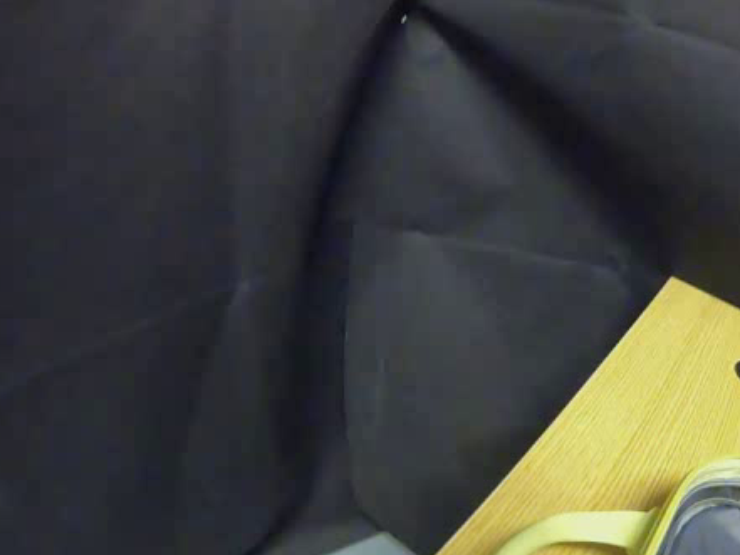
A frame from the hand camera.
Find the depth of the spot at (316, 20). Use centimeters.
52.4 centimeters
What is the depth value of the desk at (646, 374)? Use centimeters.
46.9 centimeters
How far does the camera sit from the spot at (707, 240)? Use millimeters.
559 millimeters
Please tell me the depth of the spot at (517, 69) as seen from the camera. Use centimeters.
61.0 centimeters
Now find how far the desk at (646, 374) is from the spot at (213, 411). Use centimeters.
55.2 centimeters
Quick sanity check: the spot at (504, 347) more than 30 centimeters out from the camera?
yep
